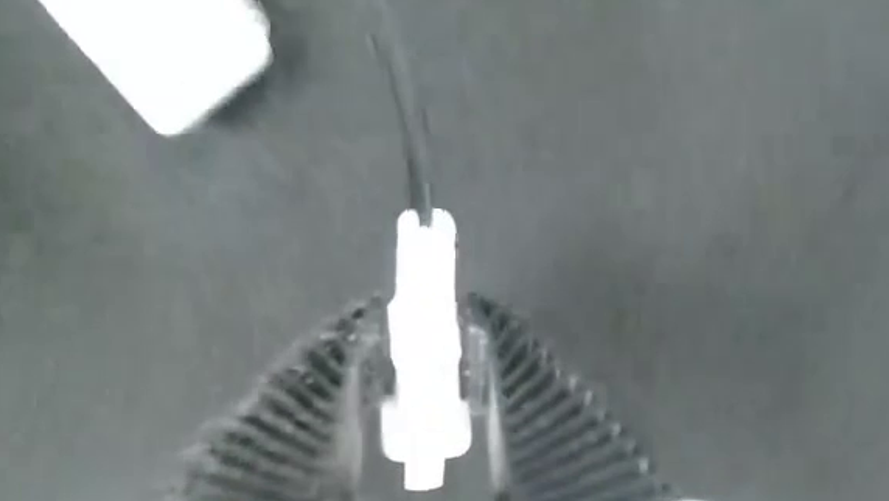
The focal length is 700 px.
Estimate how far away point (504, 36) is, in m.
0.165
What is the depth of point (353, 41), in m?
0.163
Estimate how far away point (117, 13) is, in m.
0.148
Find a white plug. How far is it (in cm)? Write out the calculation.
Location: (423, 266)
Opposite edges: (426, 226), (426, 489)
Apparent size = 489 - 226 = 263 px
True size ~ 4.7 cm
Distance from the camera = focal length * true size / apparent size = 700 * 4.7 / 263 = 12.5 cm
